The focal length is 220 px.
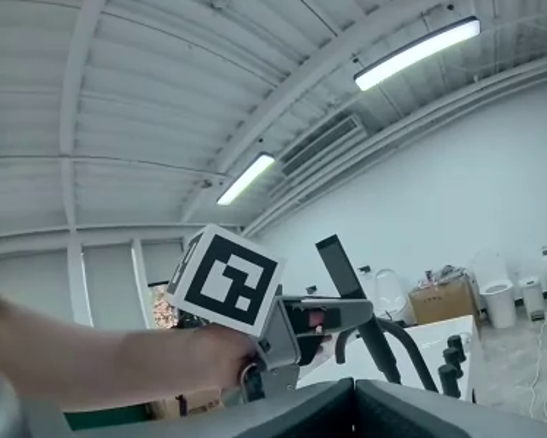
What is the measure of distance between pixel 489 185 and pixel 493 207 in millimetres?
368

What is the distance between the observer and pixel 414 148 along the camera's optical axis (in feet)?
11.404

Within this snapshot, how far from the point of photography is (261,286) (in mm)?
175

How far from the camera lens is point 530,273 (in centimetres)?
173.3

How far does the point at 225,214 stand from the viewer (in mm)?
5973

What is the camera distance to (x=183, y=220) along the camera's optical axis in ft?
17.639

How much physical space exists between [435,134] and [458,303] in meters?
3.006

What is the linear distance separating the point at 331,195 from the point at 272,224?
80.51 inches

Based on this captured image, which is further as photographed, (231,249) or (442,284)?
(442,284)

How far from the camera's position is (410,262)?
3.298 metres

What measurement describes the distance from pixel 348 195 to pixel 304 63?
2618 mm

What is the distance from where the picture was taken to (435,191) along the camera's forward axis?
3109 millimetres

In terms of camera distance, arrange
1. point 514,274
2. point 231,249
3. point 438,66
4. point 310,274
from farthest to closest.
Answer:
point 310,274
point 438,66
point 514,274
point 231,249

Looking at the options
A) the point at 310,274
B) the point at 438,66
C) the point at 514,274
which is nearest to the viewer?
the point at 514,274

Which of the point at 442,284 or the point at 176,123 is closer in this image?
the point at 442,284

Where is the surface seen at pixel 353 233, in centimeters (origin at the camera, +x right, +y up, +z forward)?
(157.4, -26.6, 427.2)

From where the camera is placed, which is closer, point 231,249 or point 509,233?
point 231,249

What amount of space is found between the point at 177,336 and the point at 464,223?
12.867 feet

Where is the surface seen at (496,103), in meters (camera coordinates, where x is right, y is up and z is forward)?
(3.414, 2.215, 2.379)

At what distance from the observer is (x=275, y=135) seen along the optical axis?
3.840 meters

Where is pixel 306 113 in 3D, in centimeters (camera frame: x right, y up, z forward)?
(43.9, 166.6, 346.0)

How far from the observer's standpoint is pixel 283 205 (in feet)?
17.209

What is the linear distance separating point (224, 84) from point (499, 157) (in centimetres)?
407.6
